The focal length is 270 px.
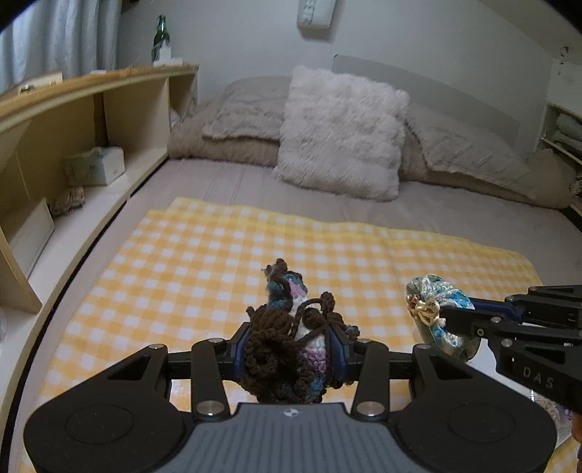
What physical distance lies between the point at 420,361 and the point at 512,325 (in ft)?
0.26

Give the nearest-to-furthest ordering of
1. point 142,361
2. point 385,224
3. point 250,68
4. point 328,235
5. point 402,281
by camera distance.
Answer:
point 142,361 → point 402,281 → point 328,235 → point 385,224 → point 250,68

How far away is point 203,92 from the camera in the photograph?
940mm

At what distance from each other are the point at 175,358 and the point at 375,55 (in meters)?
1.27

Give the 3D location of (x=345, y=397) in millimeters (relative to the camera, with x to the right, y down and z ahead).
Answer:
(66, 156, 292)

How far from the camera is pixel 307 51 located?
850 millimetres

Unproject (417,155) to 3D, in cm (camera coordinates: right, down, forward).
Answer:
(45.0, -38.9, 82.5)

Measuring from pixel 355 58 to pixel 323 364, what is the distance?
120.8 cm

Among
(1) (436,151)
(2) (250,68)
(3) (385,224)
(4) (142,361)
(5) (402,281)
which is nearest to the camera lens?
(4) (142,361)

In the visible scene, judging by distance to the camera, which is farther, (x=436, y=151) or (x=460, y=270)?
(x=436, y=151)

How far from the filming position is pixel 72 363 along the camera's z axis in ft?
0.78

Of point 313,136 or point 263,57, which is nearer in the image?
point 313,136

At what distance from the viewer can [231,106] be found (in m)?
0.72

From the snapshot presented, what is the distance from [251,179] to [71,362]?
0.62 meters

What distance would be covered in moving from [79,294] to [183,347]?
0.21 m

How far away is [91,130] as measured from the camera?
0.61m

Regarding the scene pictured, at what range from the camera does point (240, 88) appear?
778 millimetres

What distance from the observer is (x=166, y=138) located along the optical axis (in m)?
0.74

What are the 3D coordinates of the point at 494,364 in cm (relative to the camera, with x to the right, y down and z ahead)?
(33.2, 15.9, 32.6)

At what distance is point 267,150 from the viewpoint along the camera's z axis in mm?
762

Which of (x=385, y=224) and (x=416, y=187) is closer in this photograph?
(x=385, y=224)

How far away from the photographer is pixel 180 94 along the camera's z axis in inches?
34.73

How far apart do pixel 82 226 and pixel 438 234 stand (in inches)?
31.24
